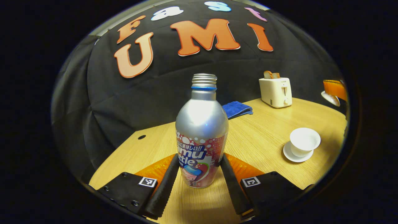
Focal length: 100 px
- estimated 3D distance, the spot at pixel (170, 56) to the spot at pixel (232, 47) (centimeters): 34.1
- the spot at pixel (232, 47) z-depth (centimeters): 41.5
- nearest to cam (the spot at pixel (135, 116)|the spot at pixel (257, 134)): spot at pixel (257, 134)
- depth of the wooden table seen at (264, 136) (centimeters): 23.2
